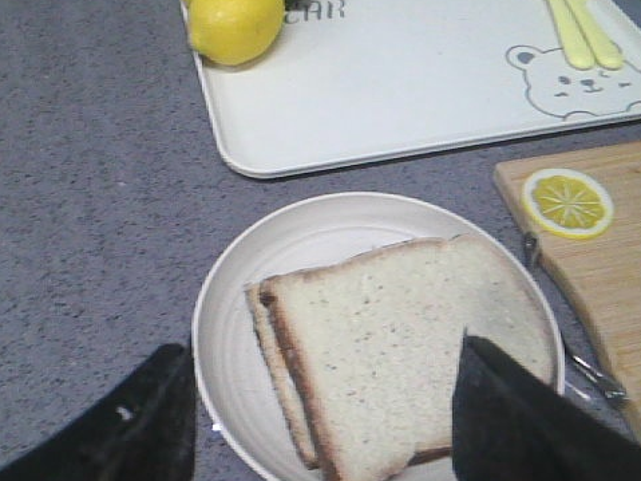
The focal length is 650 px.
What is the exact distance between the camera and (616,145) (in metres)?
0.47

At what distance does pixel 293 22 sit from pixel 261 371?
12.91 inches

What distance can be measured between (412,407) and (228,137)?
24.4cm

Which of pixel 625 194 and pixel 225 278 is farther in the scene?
pixel 625 194

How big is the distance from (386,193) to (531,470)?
1.220 feet

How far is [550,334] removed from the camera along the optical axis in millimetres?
360

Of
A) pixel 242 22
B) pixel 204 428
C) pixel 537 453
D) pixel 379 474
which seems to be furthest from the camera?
pixel 242 22

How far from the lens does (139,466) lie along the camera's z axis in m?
0.09

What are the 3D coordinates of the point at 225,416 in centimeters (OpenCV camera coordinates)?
(-4.8, 8.8, 33.2)

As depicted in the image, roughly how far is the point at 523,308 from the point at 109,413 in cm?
30.5

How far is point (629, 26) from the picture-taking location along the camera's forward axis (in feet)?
1.86

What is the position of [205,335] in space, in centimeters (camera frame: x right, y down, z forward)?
(-6.2, 5.2, 35.7)

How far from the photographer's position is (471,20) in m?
0.58

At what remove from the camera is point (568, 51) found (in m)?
0.55

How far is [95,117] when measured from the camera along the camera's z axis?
487mm

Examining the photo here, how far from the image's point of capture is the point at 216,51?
49.7 cm

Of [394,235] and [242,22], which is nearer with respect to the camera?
[394,235]

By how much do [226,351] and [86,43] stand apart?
0.32m

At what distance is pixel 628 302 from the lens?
0.39 m

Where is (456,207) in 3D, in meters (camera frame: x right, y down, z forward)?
(0.093, -0.023, 0.448)

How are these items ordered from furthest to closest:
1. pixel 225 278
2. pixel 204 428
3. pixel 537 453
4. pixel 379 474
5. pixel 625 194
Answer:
pixel 625 194, pixel 225 278, pixel 204 428, pixel 379 474, pixel 537 453

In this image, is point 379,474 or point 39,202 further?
point 39,202

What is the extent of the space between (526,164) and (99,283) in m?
0.29
